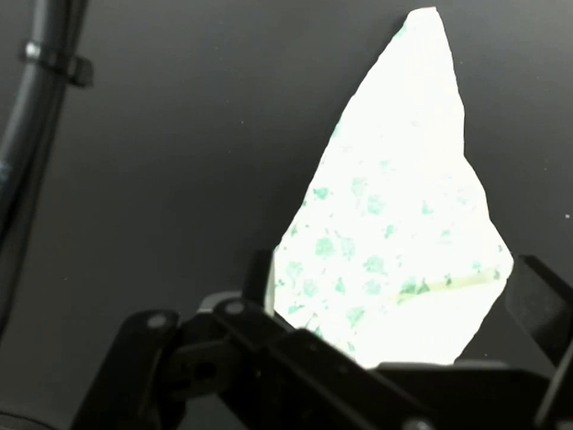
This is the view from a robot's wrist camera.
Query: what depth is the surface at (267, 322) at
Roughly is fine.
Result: Its depth is about 110 millimeters.
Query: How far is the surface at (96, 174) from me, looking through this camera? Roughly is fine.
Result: Its depth is about 302 millimeters.
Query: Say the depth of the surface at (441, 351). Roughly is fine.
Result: That's 284 millimeters.
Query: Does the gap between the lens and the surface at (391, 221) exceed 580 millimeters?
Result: No.
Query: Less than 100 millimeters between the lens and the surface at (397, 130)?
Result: No.
